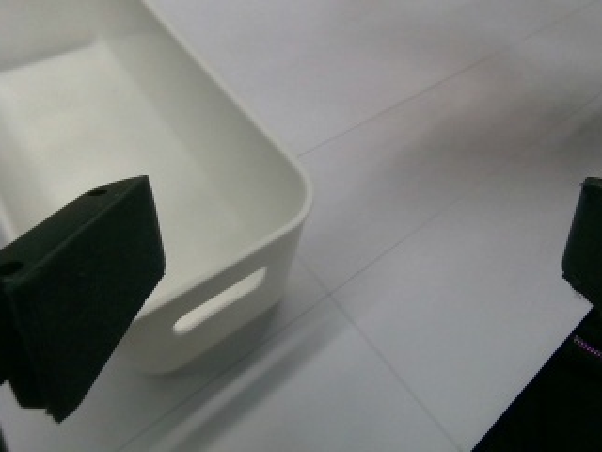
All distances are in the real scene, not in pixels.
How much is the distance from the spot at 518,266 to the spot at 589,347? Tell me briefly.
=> approx 6.4 centimeters
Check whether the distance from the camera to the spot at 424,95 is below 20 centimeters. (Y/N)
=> N
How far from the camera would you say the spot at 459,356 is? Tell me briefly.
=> That's 22.3 centimeters.
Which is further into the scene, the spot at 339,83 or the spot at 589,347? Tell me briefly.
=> The spot at 339,83, it's more distant.
